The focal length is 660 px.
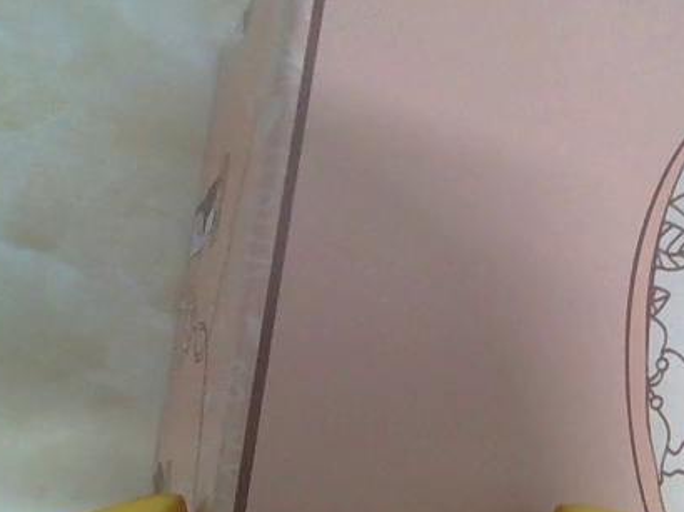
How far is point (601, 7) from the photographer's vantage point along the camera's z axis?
0.347ft

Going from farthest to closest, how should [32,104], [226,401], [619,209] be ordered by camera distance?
[32,104] → [619,209] → [226,401]

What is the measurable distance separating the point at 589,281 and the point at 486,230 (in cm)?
2.0

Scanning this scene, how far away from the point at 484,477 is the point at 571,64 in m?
0.064

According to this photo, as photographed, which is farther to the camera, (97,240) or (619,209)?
(97,240)

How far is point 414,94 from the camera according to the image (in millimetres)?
92

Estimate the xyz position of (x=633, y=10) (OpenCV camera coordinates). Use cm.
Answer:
(4.8, -4.0, 10.8)

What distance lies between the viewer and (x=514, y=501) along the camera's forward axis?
90 millimetres

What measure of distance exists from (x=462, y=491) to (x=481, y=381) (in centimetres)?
1.5

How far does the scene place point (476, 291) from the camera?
9.2 cm

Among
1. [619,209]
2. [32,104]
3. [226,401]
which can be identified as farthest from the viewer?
[32,104]

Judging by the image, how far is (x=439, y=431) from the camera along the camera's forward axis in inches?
3.45

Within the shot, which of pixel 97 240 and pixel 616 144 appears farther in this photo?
pixel 97 240

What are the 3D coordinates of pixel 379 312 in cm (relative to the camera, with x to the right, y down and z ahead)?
(0.5, 0.8, 8.7)

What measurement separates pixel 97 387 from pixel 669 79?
0.134 meters

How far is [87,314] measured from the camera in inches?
6.05

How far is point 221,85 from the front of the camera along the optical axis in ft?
0.513

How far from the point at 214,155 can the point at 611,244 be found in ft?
0.268

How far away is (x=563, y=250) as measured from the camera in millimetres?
98

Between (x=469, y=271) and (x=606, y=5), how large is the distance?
5.1cm

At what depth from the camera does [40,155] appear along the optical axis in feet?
0.507

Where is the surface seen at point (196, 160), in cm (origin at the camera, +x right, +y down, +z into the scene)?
(-3.6, -2.4, 16.7)

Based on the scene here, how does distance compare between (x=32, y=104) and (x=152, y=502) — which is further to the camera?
(x=32, y=104)
